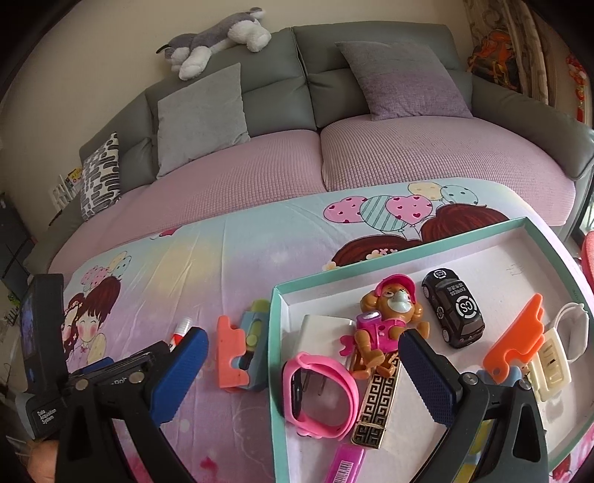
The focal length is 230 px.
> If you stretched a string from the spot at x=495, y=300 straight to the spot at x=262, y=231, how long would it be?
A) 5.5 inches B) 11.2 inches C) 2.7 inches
B
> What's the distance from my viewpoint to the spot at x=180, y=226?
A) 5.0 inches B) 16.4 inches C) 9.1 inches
B
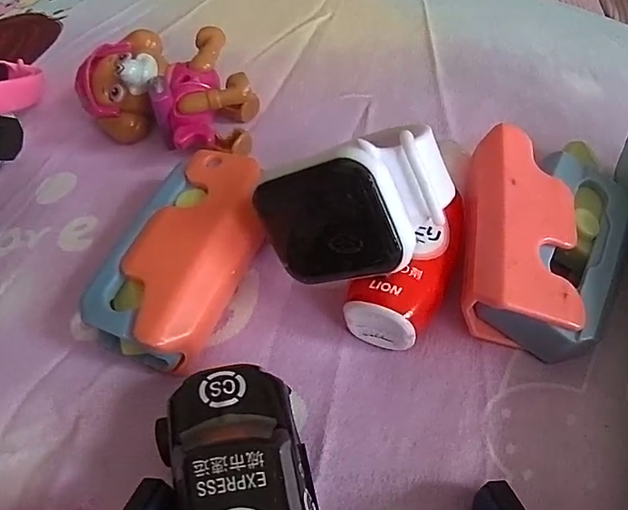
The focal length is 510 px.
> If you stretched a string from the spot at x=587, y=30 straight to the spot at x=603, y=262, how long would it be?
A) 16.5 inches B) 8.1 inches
B
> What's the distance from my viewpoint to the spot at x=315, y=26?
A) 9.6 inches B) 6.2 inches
A
